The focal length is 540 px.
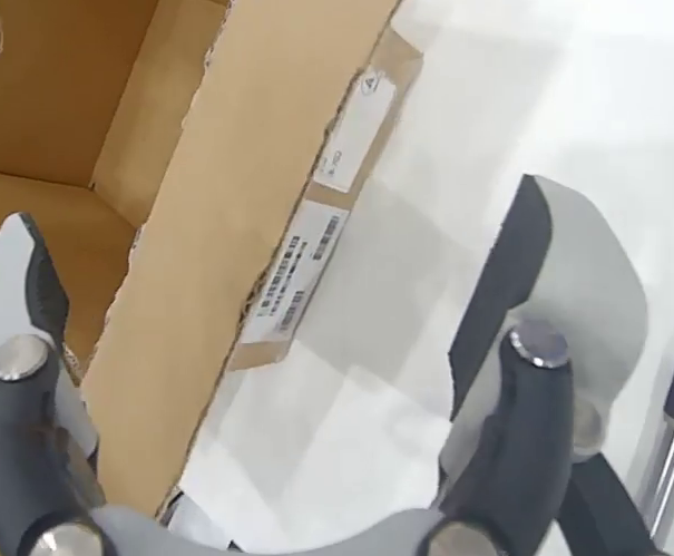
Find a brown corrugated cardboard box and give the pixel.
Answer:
[283, 30]

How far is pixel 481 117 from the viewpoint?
32.0 centimetres

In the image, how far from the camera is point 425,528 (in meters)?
0.069

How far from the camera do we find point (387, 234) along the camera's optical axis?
357 millimetres

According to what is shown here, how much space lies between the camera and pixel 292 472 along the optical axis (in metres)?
0.400

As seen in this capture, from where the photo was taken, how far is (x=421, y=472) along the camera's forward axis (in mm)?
348

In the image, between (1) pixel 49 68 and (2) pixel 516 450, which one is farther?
(1) pixel 49 68

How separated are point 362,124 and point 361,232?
0.248ft

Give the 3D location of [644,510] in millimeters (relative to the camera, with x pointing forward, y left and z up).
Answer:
(278, -140, -106)

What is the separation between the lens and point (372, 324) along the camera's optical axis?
36.5 cm

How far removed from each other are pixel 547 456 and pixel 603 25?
0.284 meters

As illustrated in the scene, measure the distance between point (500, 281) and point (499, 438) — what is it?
3.1cm

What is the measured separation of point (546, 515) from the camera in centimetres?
7.4

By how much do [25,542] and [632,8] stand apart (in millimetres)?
331

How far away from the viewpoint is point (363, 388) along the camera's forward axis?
368 mm

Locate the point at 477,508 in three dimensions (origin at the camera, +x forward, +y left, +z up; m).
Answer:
(0.073, -0.016, -0.028)

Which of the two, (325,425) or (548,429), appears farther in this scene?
(325,425)

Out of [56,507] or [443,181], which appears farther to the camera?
[443,181]
